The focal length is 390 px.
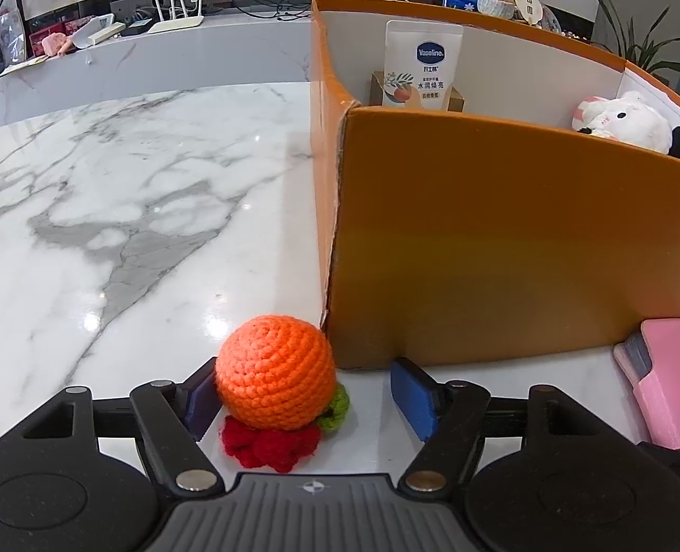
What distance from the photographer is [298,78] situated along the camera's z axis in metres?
1.229

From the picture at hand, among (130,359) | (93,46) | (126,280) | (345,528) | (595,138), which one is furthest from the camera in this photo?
(93,46)

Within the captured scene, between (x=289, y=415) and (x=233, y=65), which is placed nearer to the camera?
(x=289, y=415)

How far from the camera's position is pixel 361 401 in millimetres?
156

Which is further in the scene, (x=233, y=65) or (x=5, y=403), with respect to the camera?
(x=233, y=65)

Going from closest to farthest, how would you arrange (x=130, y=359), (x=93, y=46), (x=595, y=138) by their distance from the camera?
(x=595, y=138) < (x=130, y=359) < (x=93, y=46)

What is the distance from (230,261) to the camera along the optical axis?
0.674ft

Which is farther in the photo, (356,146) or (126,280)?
(126,280)

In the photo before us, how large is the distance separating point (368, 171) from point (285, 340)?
5.8cm

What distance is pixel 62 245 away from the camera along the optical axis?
205 mm

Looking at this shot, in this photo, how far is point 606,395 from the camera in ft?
0.521

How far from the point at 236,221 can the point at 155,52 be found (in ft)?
4.156

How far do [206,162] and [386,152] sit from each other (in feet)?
0.724

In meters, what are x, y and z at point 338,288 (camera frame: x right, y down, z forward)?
(0.000, 0.004, 0.125)

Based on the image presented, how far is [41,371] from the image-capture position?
0.146 m

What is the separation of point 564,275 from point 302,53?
1.295 m

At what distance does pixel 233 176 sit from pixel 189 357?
145 mm

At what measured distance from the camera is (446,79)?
204 mm

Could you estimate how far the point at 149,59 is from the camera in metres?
1.095

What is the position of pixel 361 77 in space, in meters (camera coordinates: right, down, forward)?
(0.018, -0.147, 0.263)

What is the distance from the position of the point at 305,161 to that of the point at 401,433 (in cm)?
20.2

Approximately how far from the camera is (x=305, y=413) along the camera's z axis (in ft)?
0.388

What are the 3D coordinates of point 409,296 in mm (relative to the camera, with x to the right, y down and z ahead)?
(23, 7, 129)
